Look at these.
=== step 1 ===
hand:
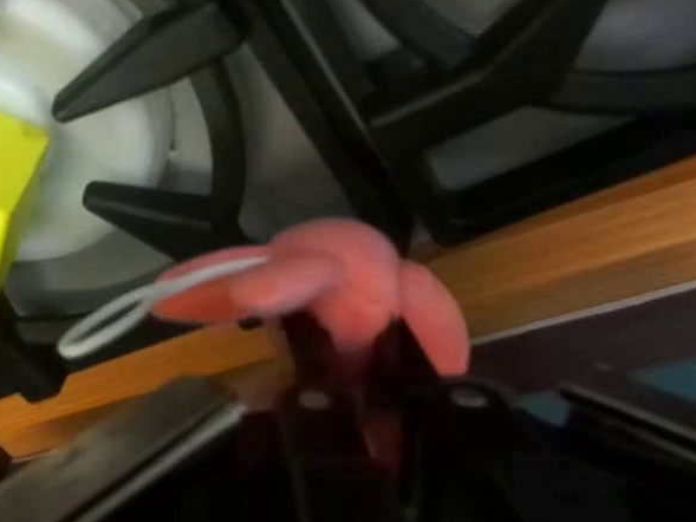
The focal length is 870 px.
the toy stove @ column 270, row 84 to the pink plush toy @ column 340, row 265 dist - 3.6 cm
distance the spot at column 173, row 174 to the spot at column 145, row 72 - 3.2 cm
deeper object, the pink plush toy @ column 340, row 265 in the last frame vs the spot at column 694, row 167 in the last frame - the spot at column 694, row 167 in the last frame
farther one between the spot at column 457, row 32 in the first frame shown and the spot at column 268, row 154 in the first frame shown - the spot at column 268, row 154 in the first frame shown
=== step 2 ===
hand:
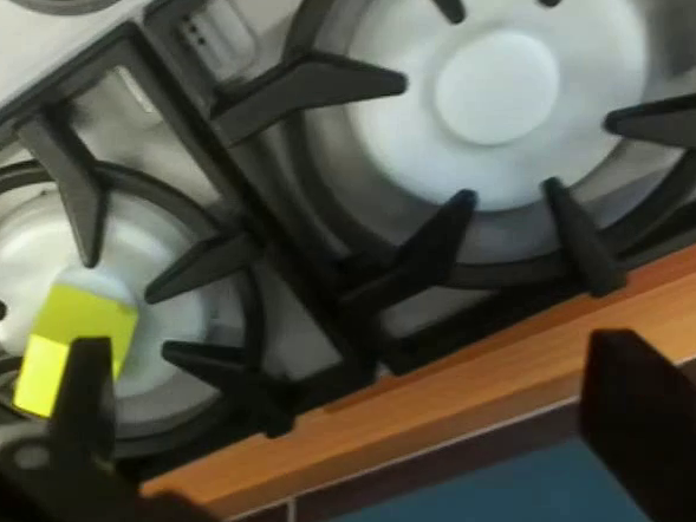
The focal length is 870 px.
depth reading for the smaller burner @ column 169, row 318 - 26.6 cm
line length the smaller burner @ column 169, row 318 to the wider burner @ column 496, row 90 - 11.7 cm
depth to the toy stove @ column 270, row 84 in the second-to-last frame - 16.1 cm
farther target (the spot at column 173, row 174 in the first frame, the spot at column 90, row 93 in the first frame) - the spot at column 173, row 174 in the first frame
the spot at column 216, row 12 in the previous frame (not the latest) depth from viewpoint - 14.2 cm
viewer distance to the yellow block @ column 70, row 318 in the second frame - 25.0 cm
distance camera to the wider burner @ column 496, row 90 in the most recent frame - 23.2 cm
